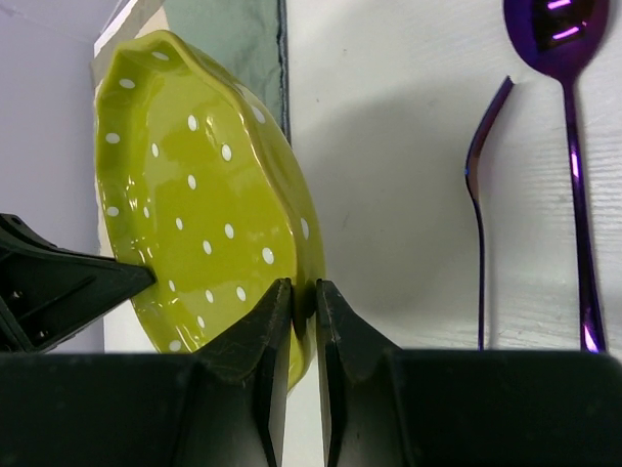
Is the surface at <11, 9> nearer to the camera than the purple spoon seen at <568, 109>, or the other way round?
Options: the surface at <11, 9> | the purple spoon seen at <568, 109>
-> the purple spoon seen at <568, 109>
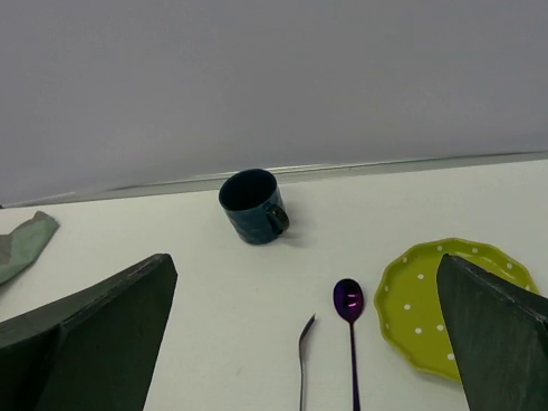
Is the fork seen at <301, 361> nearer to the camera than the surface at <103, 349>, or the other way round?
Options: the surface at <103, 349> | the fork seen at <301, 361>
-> the surface at <103, 349>
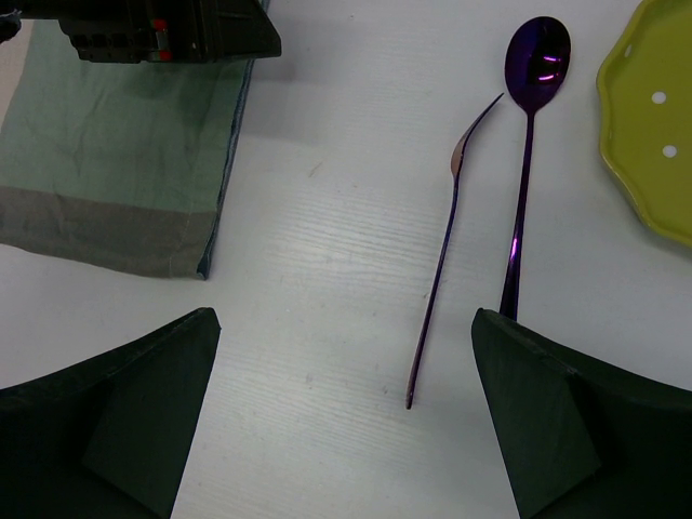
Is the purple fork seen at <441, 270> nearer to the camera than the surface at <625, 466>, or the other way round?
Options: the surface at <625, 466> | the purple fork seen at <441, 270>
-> the surface at <625, 466>
